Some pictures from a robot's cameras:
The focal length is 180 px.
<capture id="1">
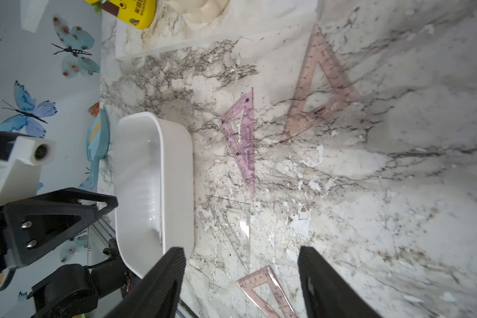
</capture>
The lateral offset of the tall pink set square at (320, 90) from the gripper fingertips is 8.5 cm right.
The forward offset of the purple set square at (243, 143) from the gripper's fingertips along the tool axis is 16.1 cm.
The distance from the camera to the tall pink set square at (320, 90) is 18.5 cm.
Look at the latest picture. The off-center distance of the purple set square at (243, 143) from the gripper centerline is 0.7 cm right.
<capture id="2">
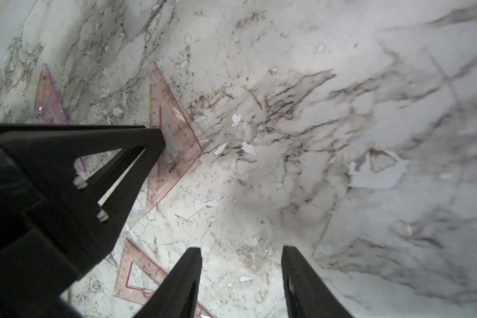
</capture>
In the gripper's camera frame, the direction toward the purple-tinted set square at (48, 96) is up.
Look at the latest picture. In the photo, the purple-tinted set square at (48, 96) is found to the left of the gripper.
